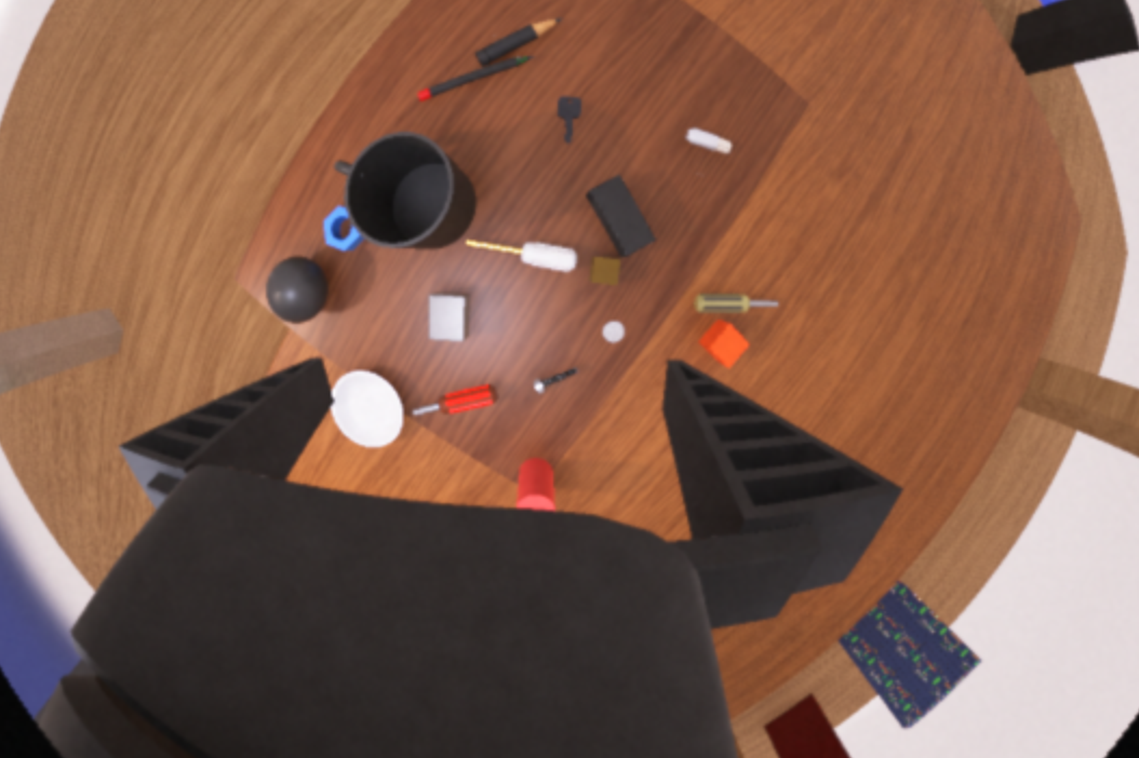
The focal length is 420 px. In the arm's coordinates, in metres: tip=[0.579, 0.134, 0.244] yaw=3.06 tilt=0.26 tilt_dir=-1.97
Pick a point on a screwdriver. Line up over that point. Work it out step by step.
Screwdriver: at (537, 253)
Going straight down, the gripper lands at: (525, 293)
Gap right in the image ≈ 0.012 m
Gap up in the image ≈ 0.038 m
Image right, in the arm's axes = (cos(yaw), sin(yaw)) = (cos(3.06), sin(3.06)) = (-0.997, 0.082)
Image up, in the arm's axes = (-sin(yaw), cos(yaw)) = (-0.082, -0.997)
Move = gap right * image right + gap up * image up = 0.012 * (-0.997, 0.082) + 0.038 * (-0.082, -0.997) = (-0.015, -0.037) m
Target = tip + move = (0.579, 0.134) + (-0.015, -0.037) = (0.564, 0.097) m
Distance to move = sqrt((-0.015)^2 + (-0.037)^2) = 0.040 m
Lined up to begin with (within 0.02 m)? 0.040 >= 0.02, so no
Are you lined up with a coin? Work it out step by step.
Coin: at (612, 331)
Going straight down, the gripper lands at: (525, 293)
Gap right in the image ≈ 0.085 m
Gap up in the image ≈ -0.038 m
Image right, in the arm's axes = (cos(yaw), sin(yaw)) = (cos(3.06), sin(3.06)) = (-0.997, 0.082)
Image up, in the arm's axes = (-sin(yaw), cos(yaw)) = (-0.082, -0.997)
Move = gap right * image right + gap up * image up = 0.085 * (-0.997, 0.082) + (-0.038) * (-0.082, -0.997) = (-0.082, 0.045) m
Target = tip + move = (0.579, 0.134) + (-0.082, 0.045) = (0.497, 0.179) m
Distance to move = sqrt((-0.082)^2 + 0.045^2) = 0.094 m
Lined up (within 0.02 m)? 0.094 >= 0.02, so no
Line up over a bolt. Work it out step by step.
Bolt: at (554, 379)
Going straight down, the gripper lands at: (525, 293)
Gap right in the image ≈ 0.027 m
Gap up in the image ≈ -0.083 m
Image right, in the arm's axes = (cos(yaw), sin(yaw)) = (cos(3.06), sin(3.06)) = (-0.997, 0.082)
Image up, in the arm's axes = (-sin(yaw), cos(yaw)) = (-0.082, -0.997)
Move = gap right * image right + gap up * image up = 0.027 * (-0.997, 0.082) + (-0.083) * (-0.082, -0.997) = (-0.020, 0.085) m
Target = tip + move = (0.579, 0.134) + (-0.020, 0.085) = (0.559, 0.219) m
Distance to move = sqrt((-0.020)^2 + 0.085^2) = 0.087 m
Lined up to begin with (within 0.02 m)? 0.087 >= 0.02, so no
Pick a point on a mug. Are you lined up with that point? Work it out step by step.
Mug: at (407, 193)
Going straight down, the gripper lands at: (525, 293)
Gap right in the image ≈ -0.117 m
Gap up in the image ≈ 0.102 m
Image right, in the arm's axes = (cos(yaw), sin(yaw)) = (cos(3.06), sin(3.06)) = (-0.997, 0.082)
Image up, in the arm's axes = (-sin(yaw), cos(yaw)) = (-0.082, -0.997)
Move = gap right * image right + gap up * image up = -0.117 * (-0.997, 0.082) + 0.102 * (-0.082, -0.997) = (0.108, -0.111) m
Target = tip + move = (0.579, 0.134) + (0.108, -0.111) = (0.687, 0.023) m
Distance to move = sqrt(0.108^2 + (-0.111)^2) = 0.155 m
Lined up (within 0.02 m)? 0.155 >= 0.02, so no
